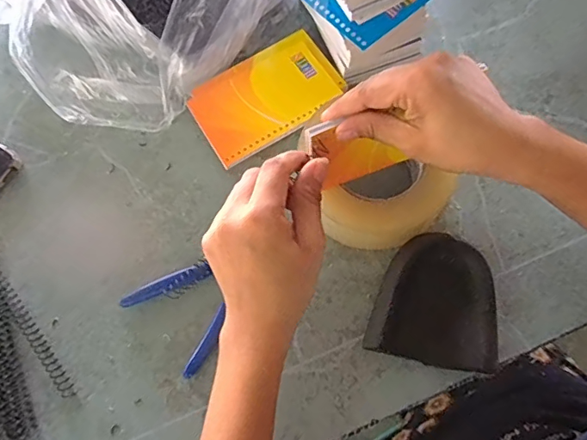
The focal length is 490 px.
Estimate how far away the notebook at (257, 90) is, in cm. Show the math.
Edge pixels: (203, 134), (330, 61)
Actual size ~ 13.7 cm
Apparent size = sqrt((330 - 203)**2 + (134 - 61)**2) = 146 px
Depth = focal length * actual size / apparent size = 490 * 13.7 / 146 = 46.0 cm
